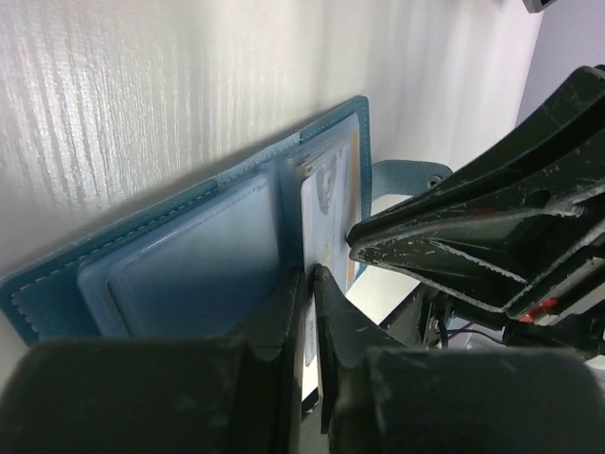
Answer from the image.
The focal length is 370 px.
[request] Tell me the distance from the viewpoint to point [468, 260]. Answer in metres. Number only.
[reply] 0.176
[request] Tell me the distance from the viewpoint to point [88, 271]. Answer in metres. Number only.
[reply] 0.083
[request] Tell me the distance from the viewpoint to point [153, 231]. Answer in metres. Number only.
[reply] 0.094
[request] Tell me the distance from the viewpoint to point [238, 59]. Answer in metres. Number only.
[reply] 0.111
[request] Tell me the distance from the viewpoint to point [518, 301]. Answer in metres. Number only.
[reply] 0.171
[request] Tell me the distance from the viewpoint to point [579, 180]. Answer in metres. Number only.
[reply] 0.132
